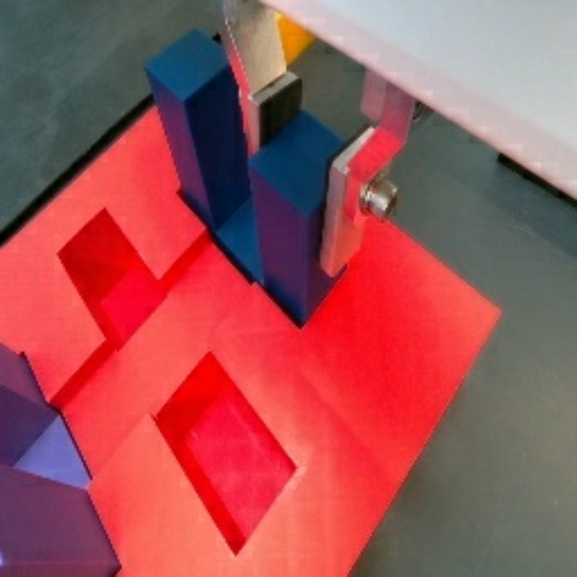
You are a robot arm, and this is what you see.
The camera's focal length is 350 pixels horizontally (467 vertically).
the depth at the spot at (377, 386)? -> 149 mm
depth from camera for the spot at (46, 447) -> 170 mm
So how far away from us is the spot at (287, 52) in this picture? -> 324 mm
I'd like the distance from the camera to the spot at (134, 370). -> 180 mm
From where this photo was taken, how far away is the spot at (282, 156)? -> 133 mm
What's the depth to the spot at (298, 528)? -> 133 mm
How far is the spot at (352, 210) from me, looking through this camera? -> 114 mm
